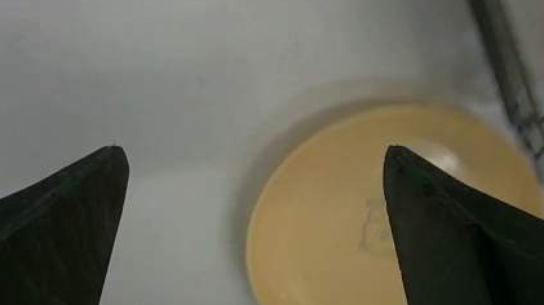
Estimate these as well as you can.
- which side of the image does the yellow plate at x=323, y=272 need to move toward to line up with the gripper?
= left
- After a forward step of 0.9 inches, would the gripper's fingertips sit beyond the yellow plate at x=323, y=272? Write 1 for yes and 0 for no.
= 0
